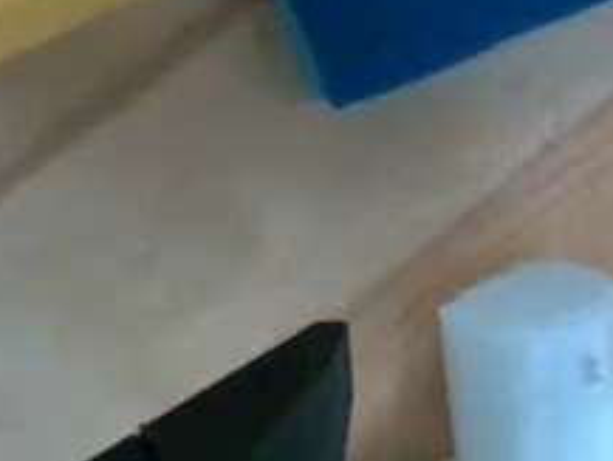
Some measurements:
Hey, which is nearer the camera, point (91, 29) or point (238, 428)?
point (238, 428)
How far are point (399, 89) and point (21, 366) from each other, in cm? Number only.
6.5
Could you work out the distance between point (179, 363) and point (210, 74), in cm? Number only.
4.2
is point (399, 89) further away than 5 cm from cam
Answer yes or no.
yes
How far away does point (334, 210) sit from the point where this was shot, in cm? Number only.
13.9
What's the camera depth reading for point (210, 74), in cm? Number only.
13.0
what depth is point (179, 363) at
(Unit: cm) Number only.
14.0
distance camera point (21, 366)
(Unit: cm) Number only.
13.6
